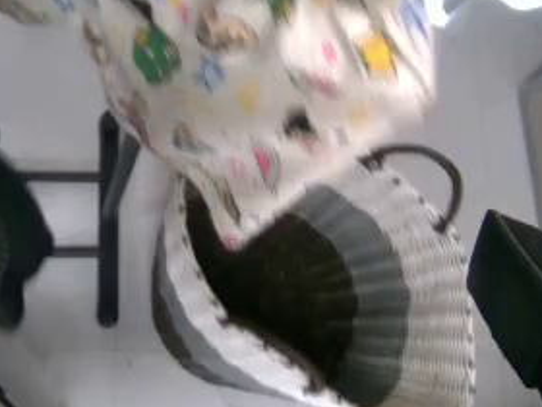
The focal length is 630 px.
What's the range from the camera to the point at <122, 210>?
1.228 metres

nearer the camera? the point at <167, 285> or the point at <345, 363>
The point at <167, 285>

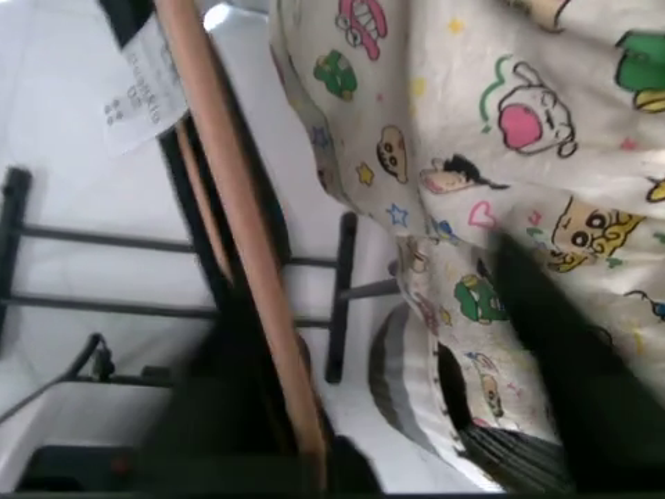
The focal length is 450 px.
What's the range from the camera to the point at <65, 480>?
0.750 metres

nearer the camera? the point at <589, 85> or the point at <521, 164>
The point at <589, 85>

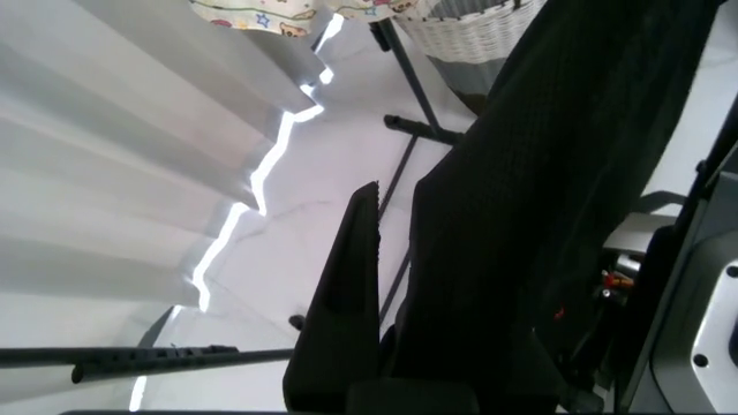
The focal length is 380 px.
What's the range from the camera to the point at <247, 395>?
1.229 metres

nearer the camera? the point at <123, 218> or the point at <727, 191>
The point at <727, 191>

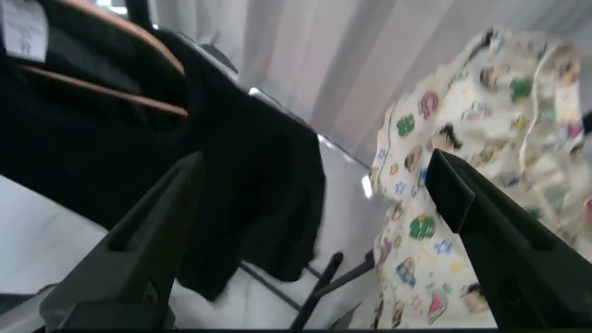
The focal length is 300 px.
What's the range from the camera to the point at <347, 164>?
1.547 metres

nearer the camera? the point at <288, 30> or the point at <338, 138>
The point at <288, 30>

